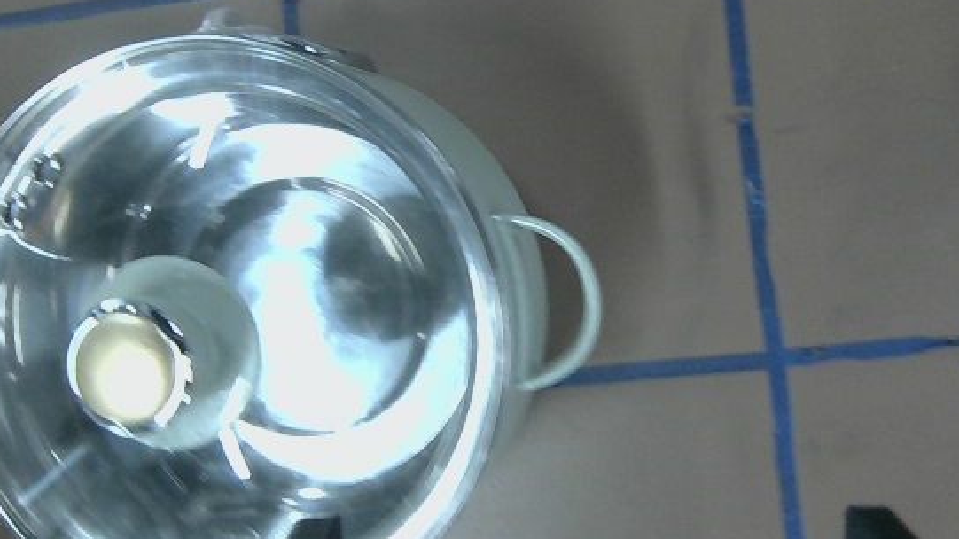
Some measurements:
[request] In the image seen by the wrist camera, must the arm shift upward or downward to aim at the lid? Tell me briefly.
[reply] Should be up.
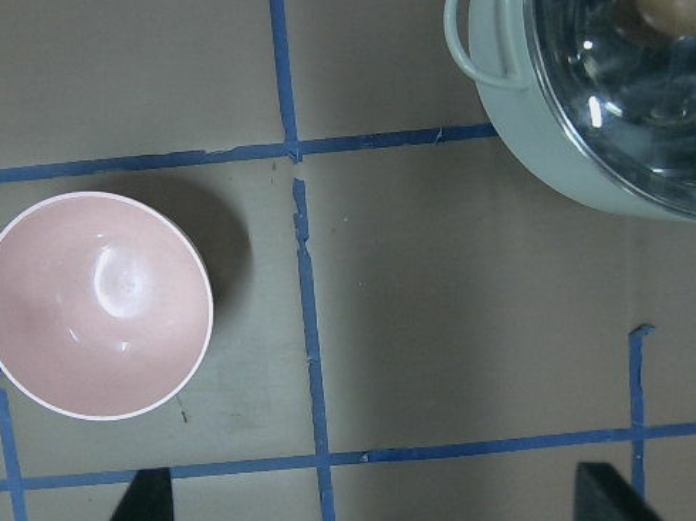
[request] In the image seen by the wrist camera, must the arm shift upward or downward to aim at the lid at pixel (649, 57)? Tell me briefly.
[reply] Should be up.
